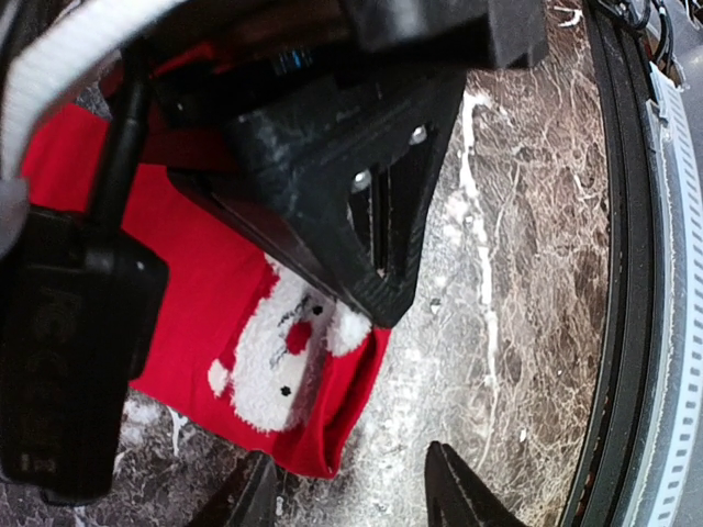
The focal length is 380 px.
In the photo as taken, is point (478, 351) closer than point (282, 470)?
No

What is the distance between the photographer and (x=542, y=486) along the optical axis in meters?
0.136

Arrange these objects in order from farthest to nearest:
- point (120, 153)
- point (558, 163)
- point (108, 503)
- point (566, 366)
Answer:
point (558, 163), point (566, 366), point (108, 503), point (120, 153)

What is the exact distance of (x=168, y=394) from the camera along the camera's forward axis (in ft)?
0.376

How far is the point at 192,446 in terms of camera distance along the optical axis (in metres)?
0.116

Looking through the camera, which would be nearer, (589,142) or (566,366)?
(566,366)

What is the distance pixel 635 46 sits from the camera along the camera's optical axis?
0.234m

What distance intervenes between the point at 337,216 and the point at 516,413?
126 millimetres

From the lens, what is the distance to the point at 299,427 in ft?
0.383

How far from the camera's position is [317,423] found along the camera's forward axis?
4.30 inches

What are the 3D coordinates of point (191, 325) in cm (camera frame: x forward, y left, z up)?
(11.8, 5.0, -2.0)

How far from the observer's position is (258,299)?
0.410 feet

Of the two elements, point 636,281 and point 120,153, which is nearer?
point 120,153

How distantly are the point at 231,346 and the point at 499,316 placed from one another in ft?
0.350

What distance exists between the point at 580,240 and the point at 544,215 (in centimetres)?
2.7

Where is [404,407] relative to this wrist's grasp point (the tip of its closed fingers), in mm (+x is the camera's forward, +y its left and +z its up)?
(43, -21, -2)

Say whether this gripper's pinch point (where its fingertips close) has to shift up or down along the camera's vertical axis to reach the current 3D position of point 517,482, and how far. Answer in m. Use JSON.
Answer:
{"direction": "down", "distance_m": 0.044}

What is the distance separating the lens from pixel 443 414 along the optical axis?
135 millimetres

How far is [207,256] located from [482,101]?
0.150 m

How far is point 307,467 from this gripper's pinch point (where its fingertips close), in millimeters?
25

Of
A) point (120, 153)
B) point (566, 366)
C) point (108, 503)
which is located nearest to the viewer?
point (120, 153)

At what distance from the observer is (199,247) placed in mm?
124

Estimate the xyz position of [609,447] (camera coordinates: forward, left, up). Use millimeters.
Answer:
(147, -139, -95)

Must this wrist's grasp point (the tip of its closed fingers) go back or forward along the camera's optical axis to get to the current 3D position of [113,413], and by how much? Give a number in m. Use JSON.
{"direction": "back", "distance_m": 0.043}

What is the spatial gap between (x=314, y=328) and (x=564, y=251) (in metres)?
0.126

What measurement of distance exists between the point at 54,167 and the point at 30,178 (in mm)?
13

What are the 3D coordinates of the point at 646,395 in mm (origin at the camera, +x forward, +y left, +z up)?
(158, -173, -75)
